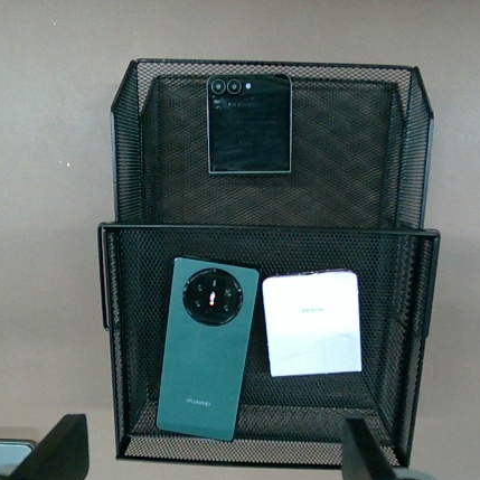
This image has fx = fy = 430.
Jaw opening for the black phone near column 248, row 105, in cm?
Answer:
7.3 cm
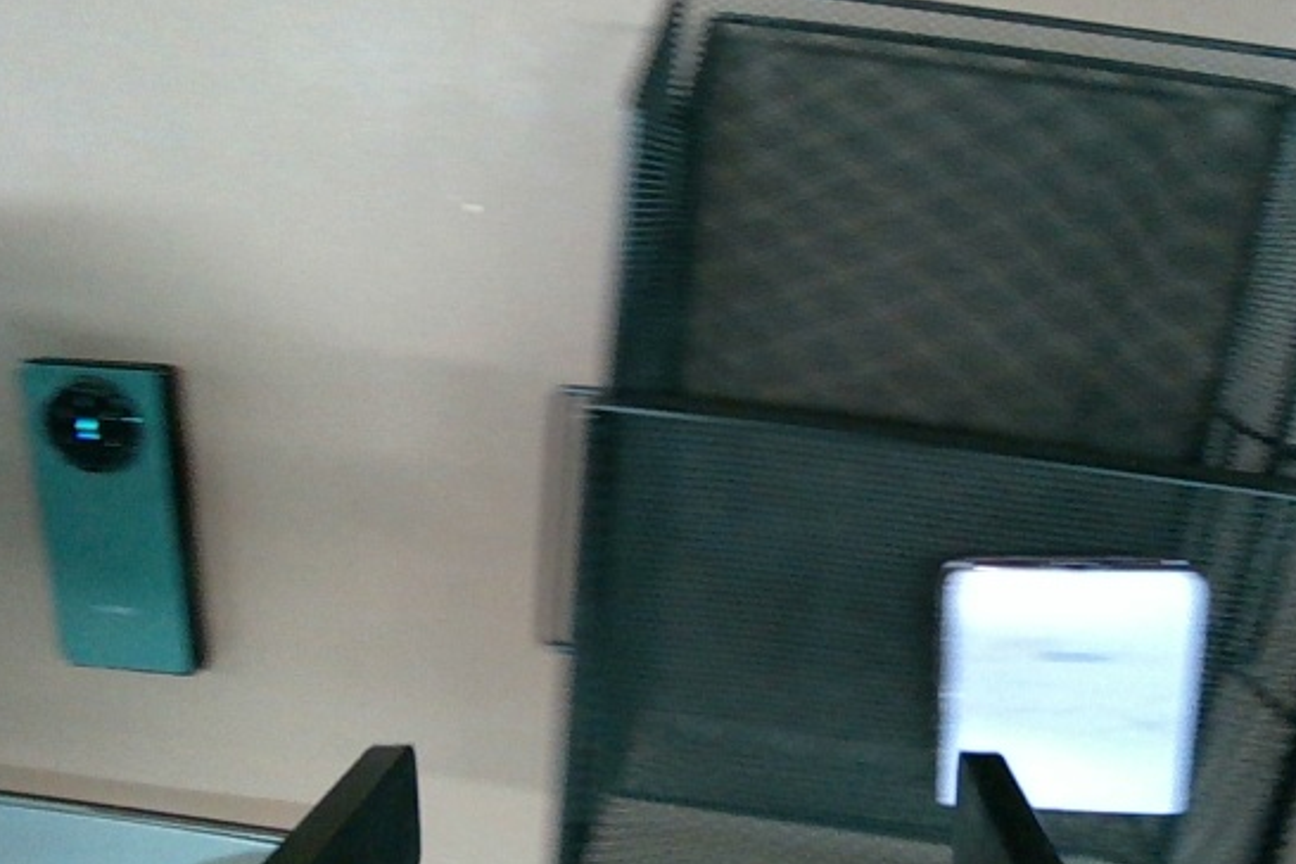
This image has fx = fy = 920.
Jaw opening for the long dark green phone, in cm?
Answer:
7.3 cm
